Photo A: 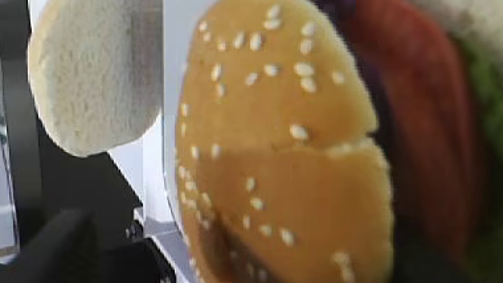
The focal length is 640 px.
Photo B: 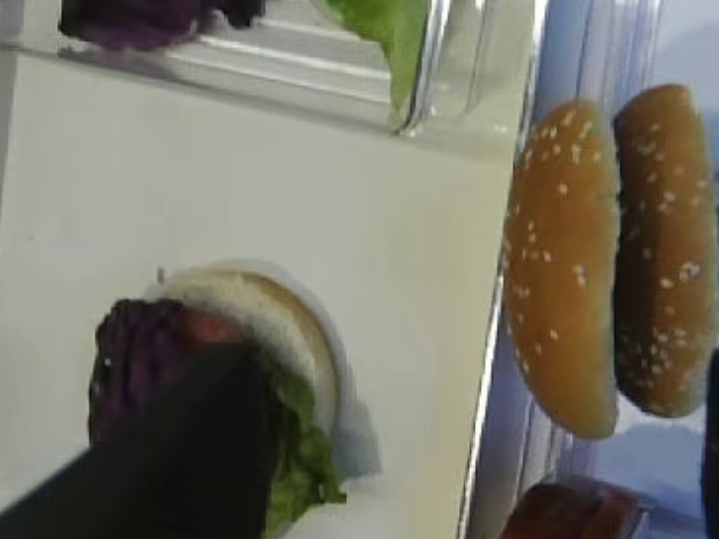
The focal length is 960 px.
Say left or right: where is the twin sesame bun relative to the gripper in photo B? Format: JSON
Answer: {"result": "right"}
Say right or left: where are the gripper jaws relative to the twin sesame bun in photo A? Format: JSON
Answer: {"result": "right"}
